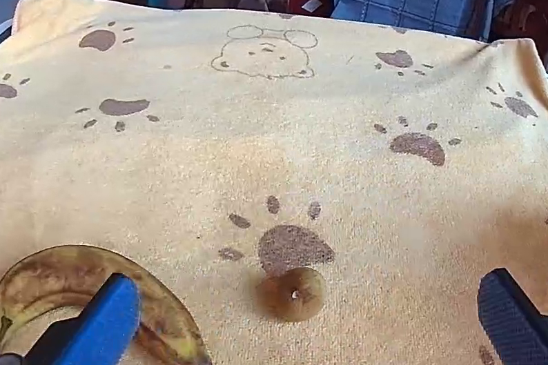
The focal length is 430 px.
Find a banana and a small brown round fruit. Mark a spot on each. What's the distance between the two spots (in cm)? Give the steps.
Banana: at (53, 282), depth ≈ 17.5 cm
Small brown round fruit: at (295, 294), depth ≈ 19.8 cm
Offset in the image plane ≈ 11.9 cm
Depth offset = 19.8 - 17.5 = 2.3 cm
Total distance = √(offset in the image plane² + depth offset²) = √(11.9² + 2.3²) = 12.1 cm
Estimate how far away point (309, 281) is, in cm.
20.2
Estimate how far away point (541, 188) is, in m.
0.32
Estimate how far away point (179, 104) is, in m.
0.34
